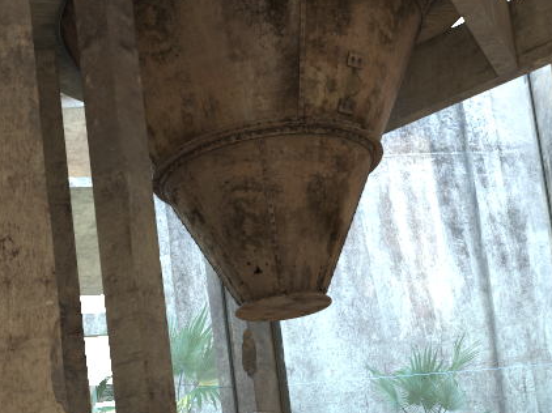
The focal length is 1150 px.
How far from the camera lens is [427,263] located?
56670mm

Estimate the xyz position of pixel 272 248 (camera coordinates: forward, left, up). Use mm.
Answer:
(9533, 26, -344)

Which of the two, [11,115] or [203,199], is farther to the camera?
[203,199]

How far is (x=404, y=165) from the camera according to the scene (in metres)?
57.6

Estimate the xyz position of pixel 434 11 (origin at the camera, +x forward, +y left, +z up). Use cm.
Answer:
(1127, -140, 171)

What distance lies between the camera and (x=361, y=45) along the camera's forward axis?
968 cm

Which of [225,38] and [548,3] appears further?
[548,3]

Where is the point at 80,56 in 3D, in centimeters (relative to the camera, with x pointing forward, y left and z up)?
(869, 143, 108)

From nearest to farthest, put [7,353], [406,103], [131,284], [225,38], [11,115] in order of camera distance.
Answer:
[7,353], [11,115], [131,284], [225,38], [406,103]

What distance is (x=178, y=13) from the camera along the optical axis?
9386mm

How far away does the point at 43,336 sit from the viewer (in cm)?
626

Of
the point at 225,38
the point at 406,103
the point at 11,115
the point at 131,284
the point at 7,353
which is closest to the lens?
the point at 7,353

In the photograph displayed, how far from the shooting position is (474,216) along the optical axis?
5743cm

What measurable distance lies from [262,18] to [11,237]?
357 cm

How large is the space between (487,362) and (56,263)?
155 ft

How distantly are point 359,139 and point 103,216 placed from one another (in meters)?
2.51

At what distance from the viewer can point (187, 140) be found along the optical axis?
9.60 m

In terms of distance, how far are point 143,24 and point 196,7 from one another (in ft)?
1.59

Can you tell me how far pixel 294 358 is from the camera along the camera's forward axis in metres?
52.5

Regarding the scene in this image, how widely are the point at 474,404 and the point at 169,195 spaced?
151 ft

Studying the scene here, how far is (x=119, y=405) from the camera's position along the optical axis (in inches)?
308

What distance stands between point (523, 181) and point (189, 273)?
17.8m

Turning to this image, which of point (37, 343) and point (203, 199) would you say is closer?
point (37, 343)
